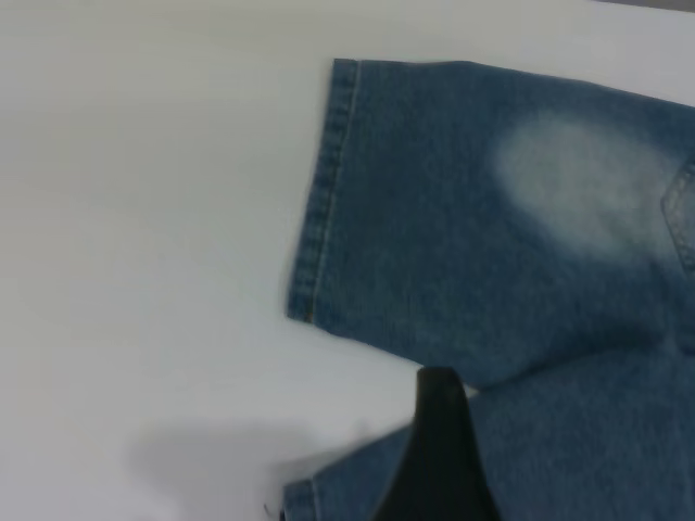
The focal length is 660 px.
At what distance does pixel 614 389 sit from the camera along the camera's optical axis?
15.57 inches

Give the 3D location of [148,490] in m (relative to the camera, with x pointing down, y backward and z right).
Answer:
(0.118, -0.358, -0.110)

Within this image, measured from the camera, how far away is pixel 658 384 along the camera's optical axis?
1.317 ft

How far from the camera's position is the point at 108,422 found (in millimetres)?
365

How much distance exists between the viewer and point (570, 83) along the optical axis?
478mm

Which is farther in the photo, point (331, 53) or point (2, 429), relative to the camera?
point (331, 53)

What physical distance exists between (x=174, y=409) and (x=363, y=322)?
11.8cm

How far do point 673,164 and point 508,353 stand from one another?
19.6cm

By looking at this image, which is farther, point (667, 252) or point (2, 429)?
point (667, 252)

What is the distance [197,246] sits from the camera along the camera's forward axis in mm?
404

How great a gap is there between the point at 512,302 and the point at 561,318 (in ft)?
0.108

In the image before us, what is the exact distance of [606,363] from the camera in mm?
399

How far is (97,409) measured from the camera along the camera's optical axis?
36.6 cm

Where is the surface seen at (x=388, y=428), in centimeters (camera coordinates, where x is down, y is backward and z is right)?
(9.3, -38.9, 2.0)

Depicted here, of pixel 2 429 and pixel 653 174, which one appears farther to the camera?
pixel 653 174

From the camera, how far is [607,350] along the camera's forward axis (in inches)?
16.02

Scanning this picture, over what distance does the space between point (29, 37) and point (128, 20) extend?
0.062m

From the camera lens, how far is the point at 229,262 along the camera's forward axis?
40.4 cm

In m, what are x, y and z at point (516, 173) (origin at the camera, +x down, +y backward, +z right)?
(-0.064, -0.446, 0.108)

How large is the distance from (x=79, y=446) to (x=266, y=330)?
0.383 feet

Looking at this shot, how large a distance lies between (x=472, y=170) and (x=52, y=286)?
267 millimetres
